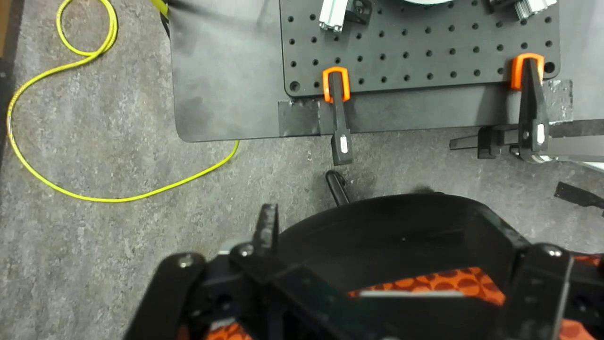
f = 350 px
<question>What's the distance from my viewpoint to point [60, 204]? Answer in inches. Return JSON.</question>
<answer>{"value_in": 48.5}</answer>
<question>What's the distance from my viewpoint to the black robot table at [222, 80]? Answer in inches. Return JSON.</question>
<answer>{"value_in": 16.4}</answer>
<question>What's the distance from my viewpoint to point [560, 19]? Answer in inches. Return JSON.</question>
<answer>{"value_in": 15.2}</answer>
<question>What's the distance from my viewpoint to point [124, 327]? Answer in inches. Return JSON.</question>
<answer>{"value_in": 48.5}</answer>
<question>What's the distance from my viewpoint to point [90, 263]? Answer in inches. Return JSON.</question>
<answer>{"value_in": 48.6}</answer>
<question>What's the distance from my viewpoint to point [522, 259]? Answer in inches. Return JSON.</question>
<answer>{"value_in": 4.2}</answer>
